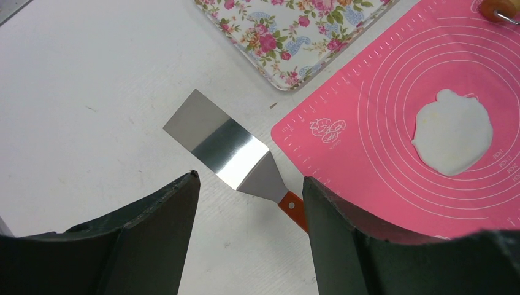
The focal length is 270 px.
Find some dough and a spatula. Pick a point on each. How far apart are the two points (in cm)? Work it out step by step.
Dough: pixel (454, 128), depth: about 33.6 cm
Spatula: pixel (222, 144), depth: about 35.7 cm
Offset across the image: about 29.9 cm
Depth offset = 35.7 - 33.6 = 2.1 cm
Distance = sqrt(offset across the image^2 + depth offset^2) = sqrt(29.9^2 + 2.1^2) = 30.0 cm
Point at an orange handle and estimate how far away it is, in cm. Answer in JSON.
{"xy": [291, 203], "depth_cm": 29.5}
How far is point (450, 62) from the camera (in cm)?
34.7
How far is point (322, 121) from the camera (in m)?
0.351
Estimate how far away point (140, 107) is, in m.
0.368
